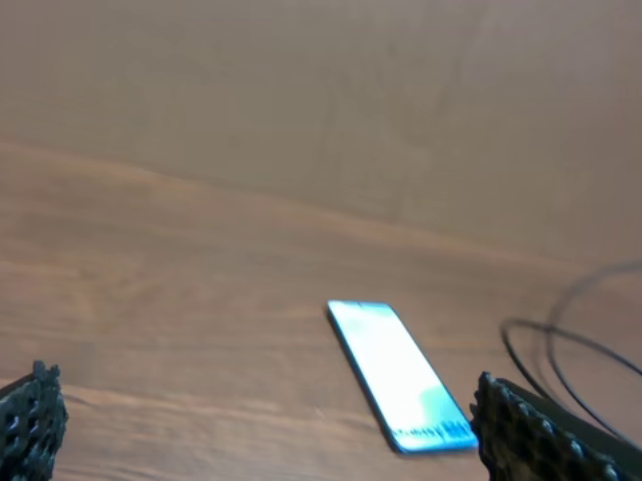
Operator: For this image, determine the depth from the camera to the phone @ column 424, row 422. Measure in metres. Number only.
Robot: 0.323
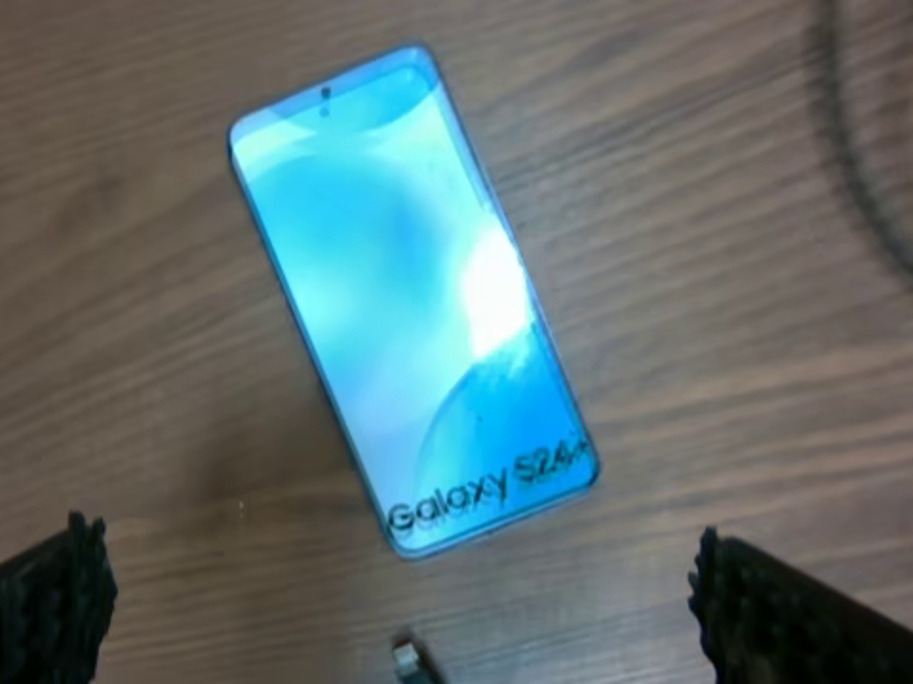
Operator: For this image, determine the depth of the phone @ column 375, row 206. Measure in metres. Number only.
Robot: 0.202
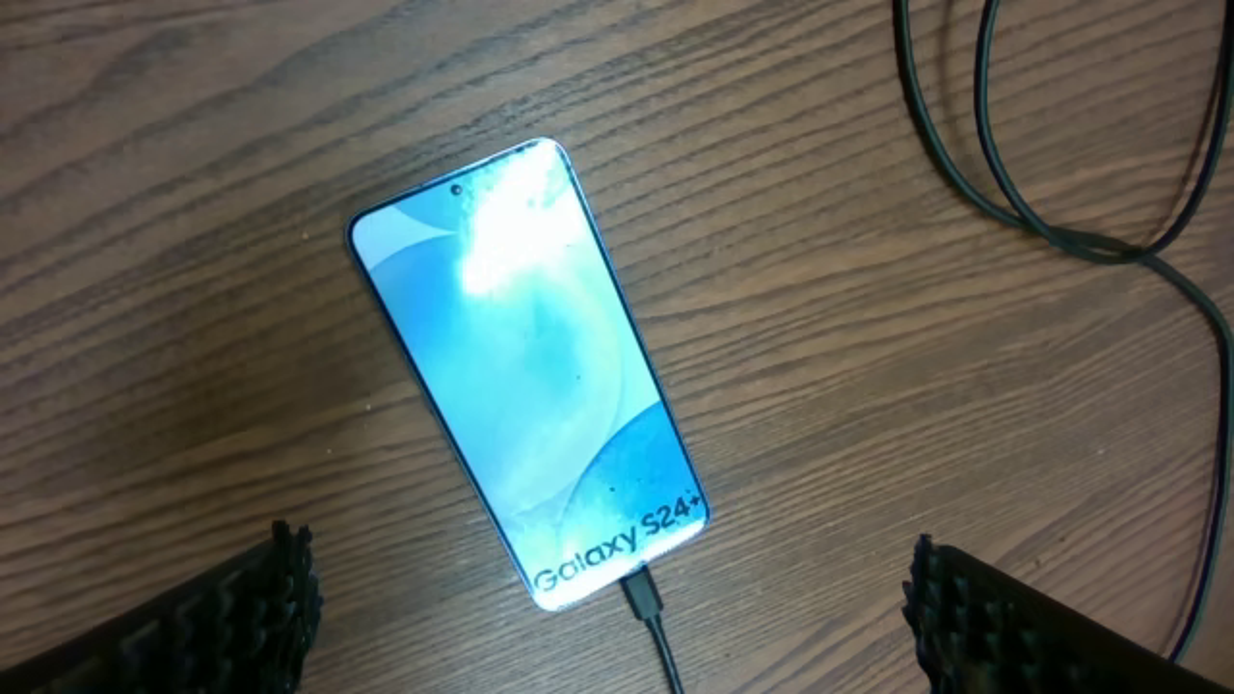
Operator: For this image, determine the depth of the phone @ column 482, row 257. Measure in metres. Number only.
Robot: 0.203
